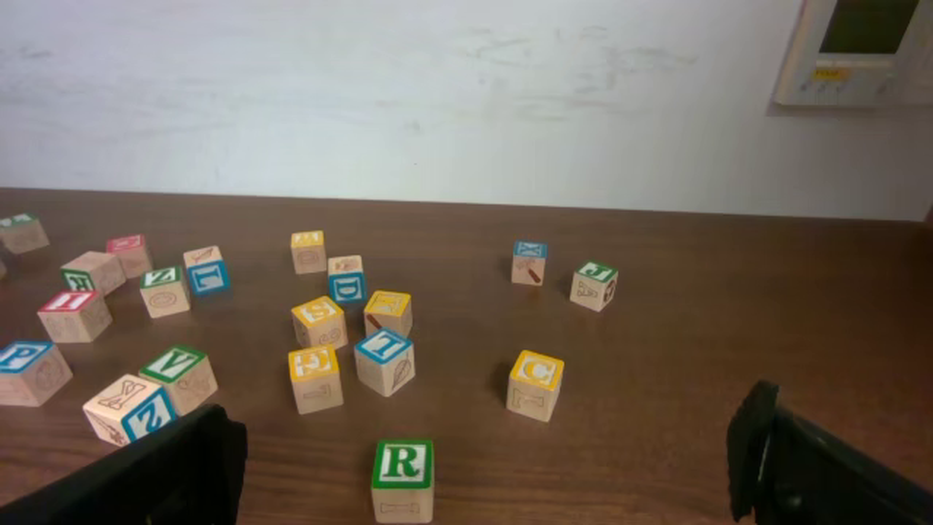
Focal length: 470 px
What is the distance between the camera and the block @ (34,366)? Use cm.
About 30.9 cm from the camera.
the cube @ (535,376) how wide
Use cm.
3.1 cm
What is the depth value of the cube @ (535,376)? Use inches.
Around 12.0 in.
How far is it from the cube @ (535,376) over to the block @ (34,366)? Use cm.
I get 33.0 cm.
